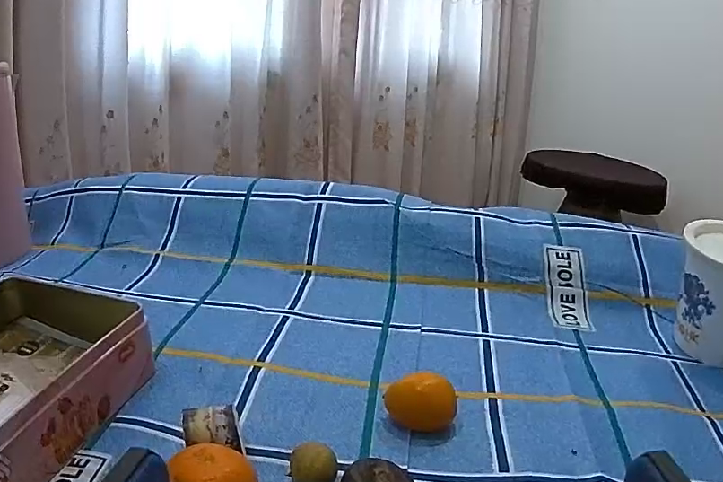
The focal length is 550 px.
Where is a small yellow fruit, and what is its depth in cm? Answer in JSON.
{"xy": [421, 399], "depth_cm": 30.5}
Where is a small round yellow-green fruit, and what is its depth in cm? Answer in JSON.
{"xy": [310, 460], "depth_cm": 25.7}
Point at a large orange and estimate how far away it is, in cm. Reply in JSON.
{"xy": [211, 481], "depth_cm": 22.0}
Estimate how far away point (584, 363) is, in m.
0.389
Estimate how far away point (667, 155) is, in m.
2.233
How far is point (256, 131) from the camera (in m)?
1.453
